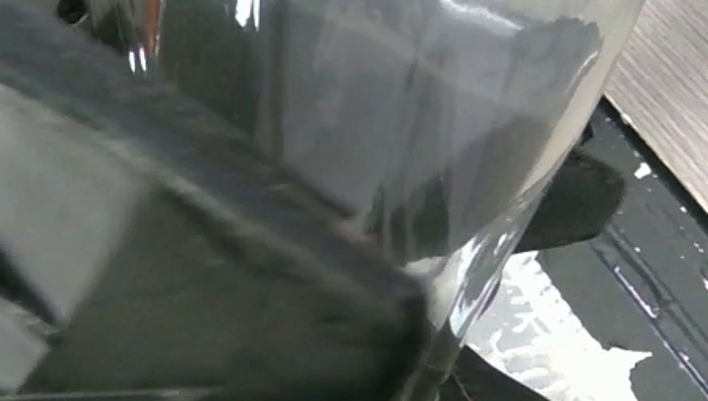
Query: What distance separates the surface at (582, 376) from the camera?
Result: 445mm
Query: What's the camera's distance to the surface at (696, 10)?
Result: 343mm
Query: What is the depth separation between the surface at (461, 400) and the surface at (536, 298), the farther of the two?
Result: 371mm
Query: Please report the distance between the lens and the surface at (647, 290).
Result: 397mm
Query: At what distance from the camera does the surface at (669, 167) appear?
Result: 371mm
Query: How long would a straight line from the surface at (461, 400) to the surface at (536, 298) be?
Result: 388mm
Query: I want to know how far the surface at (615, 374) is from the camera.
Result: 424mm
